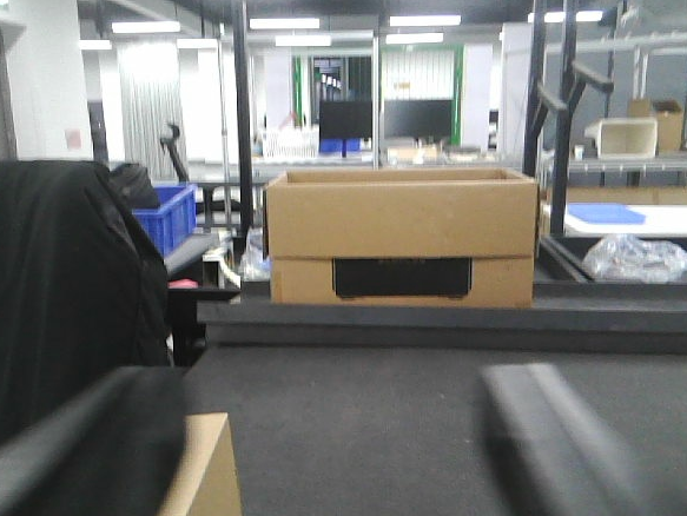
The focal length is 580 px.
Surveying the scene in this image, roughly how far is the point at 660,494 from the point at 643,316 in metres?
1.02

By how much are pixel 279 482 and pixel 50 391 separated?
0.57m

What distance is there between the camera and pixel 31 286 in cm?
107.2

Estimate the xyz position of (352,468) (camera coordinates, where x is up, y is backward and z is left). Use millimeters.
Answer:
(-246, -697, -10)

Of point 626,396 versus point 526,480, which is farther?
point 626,396

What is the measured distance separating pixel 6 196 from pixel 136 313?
0.35 m

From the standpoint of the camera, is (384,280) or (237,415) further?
(384,280)

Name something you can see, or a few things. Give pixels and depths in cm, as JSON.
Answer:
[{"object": "package", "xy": [207, 487], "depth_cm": 44.6}]

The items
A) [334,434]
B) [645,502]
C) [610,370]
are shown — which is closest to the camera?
[645,502]

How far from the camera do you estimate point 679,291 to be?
1.23 metres

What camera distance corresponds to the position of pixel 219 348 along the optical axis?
40.72 inches

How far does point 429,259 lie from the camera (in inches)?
39.56

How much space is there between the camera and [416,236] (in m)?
0.99

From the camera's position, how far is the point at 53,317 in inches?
41.31

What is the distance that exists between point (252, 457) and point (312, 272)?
367mm

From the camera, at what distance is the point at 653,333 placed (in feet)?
3.23

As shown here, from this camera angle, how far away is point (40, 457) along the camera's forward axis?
7.0cm

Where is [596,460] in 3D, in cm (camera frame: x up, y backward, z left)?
(-2.4, -7.1, -3.0)
